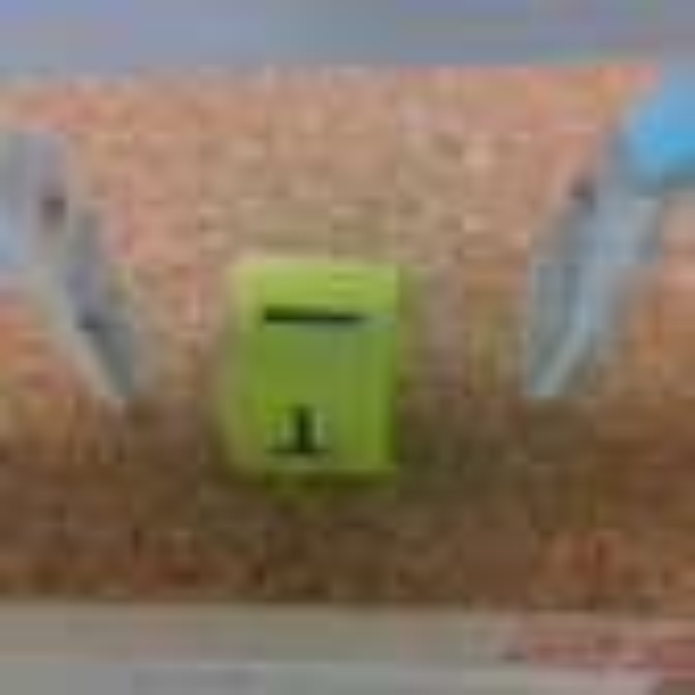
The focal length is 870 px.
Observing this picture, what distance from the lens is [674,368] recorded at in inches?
7.62

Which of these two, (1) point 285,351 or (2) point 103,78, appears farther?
(2) point 103,78

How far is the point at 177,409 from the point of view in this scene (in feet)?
0.622

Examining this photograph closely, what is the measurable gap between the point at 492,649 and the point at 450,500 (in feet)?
0.115

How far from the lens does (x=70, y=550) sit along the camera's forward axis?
0.172 meters

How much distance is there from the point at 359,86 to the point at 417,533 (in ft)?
0.453

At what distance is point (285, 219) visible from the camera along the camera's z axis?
0.223m

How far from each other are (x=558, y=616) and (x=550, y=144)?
0.129 m

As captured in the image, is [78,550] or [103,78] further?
[103,78]

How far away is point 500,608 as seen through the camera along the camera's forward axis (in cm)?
16.4

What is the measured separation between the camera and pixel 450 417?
0.616 ft

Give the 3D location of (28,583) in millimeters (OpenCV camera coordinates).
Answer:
(-63, 45, 169)

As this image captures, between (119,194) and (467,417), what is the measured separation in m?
0.110

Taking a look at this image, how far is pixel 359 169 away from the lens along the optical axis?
23.3 centimetres

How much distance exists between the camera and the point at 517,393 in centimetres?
19.1

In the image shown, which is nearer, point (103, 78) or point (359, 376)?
point (359, 376)

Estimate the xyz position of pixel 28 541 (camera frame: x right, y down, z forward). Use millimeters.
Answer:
(-65, 38, 174)

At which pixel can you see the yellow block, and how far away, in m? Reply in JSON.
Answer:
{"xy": [310, 359], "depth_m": 0.152}
